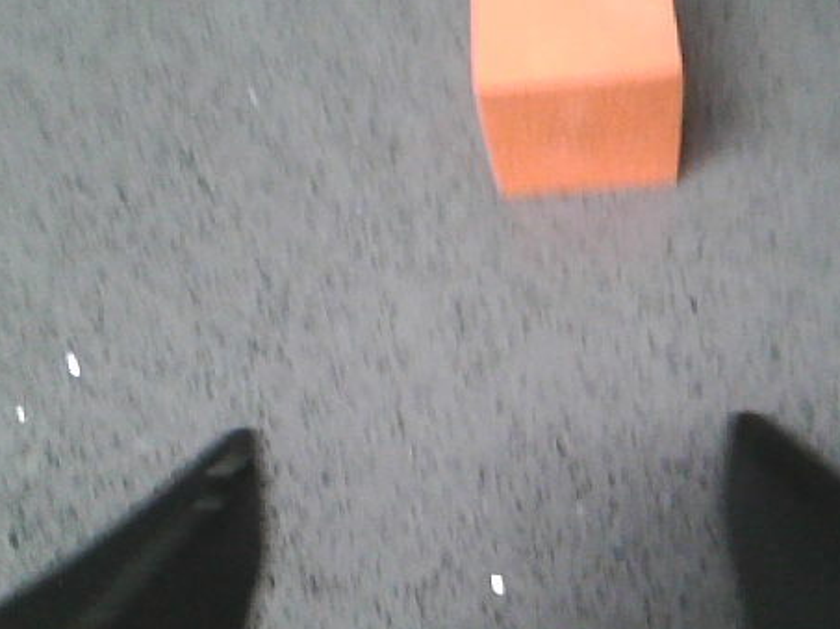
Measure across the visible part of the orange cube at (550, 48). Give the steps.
True size ~ 5.8 cm
Edges: (473, 55), (678, 39)
Size in pixels = sqrt((678 - 473)**2 + (55 - 39)**2) = 206 px
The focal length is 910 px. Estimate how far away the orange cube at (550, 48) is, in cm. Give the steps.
Distance from the camera = focal length * true size / size in pixels = 910 * 5.8 / 206 = 25.6 cm
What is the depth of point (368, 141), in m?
0.328
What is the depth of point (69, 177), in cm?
33.9
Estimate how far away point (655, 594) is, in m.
0.244
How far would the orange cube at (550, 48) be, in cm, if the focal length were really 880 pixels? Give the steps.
Distance from the camera = focal length * true size / size in pixels = 880 * 5.8 / 206 = 24.8 cm
